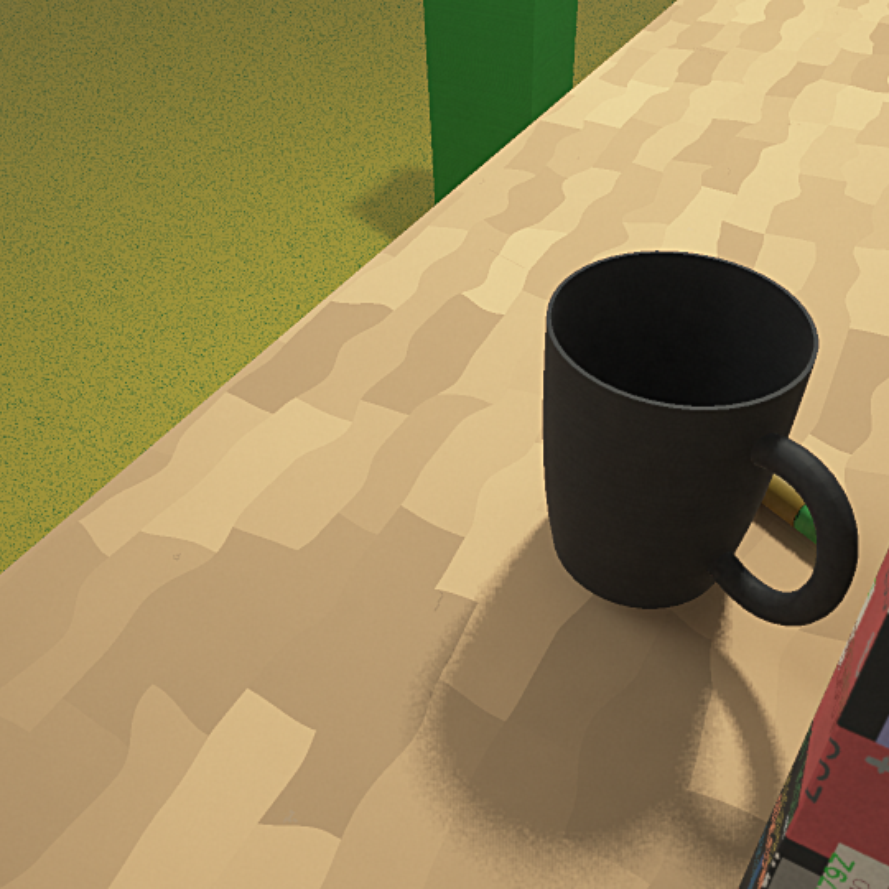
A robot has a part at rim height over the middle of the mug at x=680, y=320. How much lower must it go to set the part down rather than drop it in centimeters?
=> 9.1
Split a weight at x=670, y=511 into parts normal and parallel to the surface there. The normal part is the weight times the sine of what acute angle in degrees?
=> 2
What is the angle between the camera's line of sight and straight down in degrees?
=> 46
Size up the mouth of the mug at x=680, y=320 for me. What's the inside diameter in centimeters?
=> 7.3
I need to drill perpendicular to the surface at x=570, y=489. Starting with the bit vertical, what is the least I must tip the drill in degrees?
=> 87
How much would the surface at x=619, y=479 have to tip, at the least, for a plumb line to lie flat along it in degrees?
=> 2
